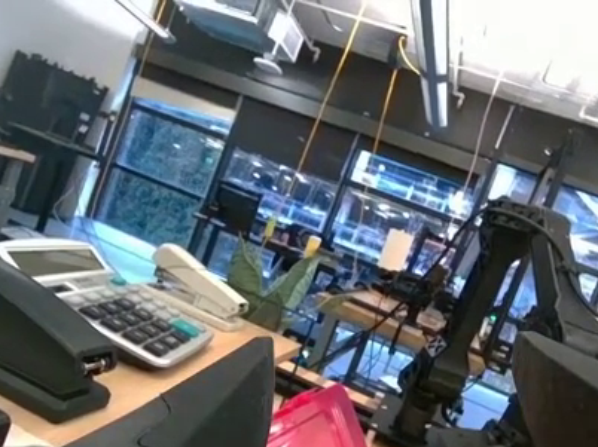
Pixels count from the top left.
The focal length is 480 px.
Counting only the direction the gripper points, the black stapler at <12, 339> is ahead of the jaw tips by 12.6 centimetres.
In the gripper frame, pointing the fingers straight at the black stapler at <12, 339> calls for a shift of 18.7 centimetres left and 6.3 centimetres down.
